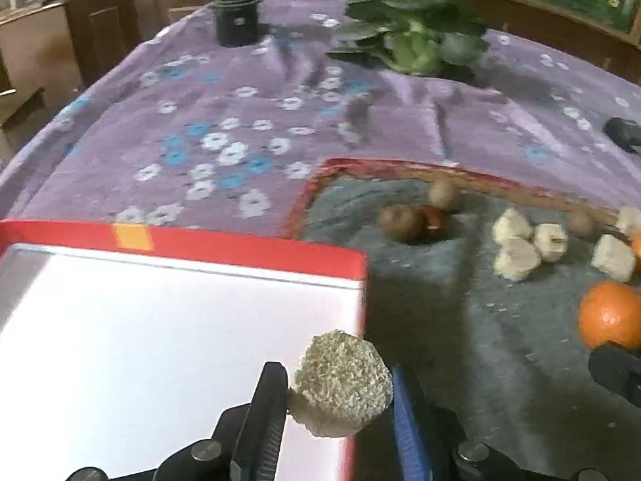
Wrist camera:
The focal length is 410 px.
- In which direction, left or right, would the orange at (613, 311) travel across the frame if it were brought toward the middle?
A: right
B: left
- B
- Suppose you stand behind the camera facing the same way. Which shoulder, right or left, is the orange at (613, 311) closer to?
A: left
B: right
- B
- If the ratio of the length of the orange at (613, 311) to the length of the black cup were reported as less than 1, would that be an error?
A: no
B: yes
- A
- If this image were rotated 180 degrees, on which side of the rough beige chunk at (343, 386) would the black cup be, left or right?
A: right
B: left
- A
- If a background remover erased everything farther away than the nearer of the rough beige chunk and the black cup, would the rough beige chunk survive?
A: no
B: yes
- B
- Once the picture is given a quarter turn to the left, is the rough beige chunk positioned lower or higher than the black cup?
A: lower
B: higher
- B
